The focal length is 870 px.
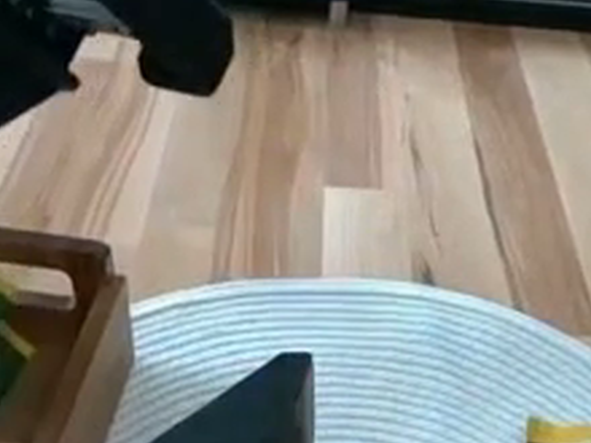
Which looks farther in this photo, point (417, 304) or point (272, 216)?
point (272, 216)

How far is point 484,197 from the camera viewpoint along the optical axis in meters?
0.47

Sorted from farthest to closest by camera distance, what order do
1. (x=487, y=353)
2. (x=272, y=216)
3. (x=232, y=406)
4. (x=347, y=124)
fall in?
1. (x=347, y=124)
2. (x=272, y=216)
3. (x=487, y=353)
4. (x=232, y=406)

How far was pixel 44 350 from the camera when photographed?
13.92 inches

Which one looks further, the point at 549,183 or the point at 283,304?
the point at 549,183

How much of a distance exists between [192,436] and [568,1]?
1.997 ft

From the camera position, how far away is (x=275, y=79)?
0.56 m

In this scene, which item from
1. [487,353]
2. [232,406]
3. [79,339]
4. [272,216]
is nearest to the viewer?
[232,406]

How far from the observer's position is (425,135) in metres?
0.52

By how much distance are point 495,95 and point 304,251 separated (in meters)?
0.20

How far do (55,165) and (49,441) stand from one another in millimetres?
216

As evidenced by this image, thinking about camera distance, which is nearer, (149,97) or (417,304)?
(417,304)

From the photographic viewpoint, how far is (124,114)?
0.52m

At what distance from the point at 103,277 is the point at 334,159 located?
0.19m

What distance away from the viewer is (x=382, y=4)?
2.043 ft

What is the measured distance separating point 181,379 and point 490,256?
168 mm

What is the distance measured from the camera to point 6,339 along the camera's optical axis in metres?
0.34

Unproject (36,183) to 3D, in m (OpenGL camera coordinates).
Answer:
(-0.130, 0.019, -0.466)

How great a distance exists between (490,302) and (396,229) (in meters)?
0.07

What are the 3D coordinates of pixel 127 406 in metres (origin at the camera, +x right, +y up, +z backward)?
(-0.066, -0.075, -0.357)

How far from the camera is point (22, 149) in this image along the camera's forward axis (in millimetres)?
488

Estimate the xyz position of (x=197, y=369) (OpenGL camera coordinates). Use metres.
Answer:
(-0.040, -0.062, -0.372)

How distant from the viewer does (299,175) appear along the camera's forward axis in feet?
1.58
